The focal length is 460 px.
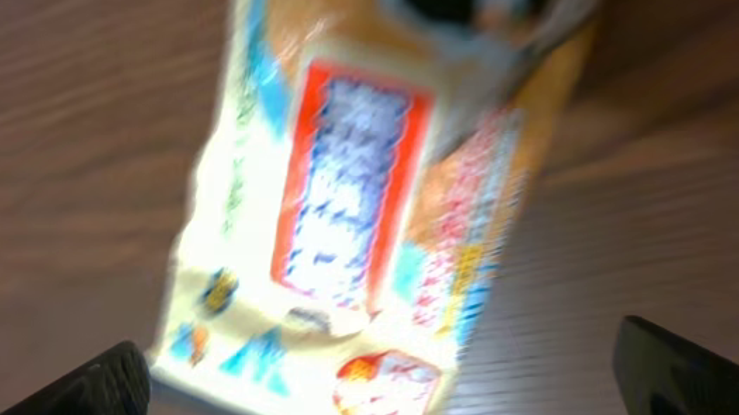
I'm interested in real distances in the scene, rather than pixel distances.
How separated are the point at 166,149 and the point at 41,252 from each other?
0.10 meters

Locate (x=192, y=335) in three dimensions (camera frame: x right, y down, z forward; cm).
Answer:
(-7.5, 5.4, 19.2)

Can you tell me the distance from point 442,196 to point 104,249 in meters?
0.17

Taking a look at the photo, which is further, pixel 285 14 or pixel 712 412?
pixel 285 14

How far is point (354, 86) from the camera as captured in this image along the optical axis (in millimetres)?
143

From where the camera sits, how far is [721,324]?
16.6cm

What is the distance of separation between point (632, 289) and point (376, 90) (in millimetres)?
121

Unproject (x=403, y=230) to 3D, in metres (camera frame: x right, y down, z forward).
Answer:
(0.011, 0.007, 0.152)

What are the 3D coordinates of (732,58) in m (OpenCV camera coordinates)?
(0.121, -0.050, 0.150)

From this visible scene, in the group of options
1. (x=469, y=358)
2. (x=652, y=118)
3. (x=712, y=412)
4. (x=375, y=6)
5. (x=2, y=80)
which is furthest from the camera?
(x=2, y=80)

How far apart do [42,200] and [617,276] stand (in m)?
0.27

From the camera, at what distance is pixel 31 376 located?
0.824 feet

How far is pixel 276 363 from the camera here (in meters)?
0.18

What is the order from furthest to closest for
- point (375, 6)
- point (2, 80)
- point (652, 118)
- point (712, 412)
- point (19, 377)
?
point (19, 377) > point (2, 80) > point (652, 118) > point (375, 6) > point (712, 412)

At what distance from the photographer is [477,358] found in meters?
0.19

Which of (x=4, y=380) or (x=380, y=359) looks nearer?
(x=380, y=359)

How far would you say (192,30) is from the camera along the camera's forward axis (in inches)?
7.55

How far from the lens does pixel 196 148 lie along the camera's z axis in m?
0.20

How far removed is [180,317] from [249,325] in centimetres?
3.5

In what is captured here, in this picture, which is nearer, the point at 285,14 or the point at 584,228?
the point at 285,14

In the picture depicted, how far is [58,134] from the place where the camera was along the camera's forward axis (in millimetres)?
217

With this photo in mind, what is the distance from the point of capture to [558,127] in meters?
0.17
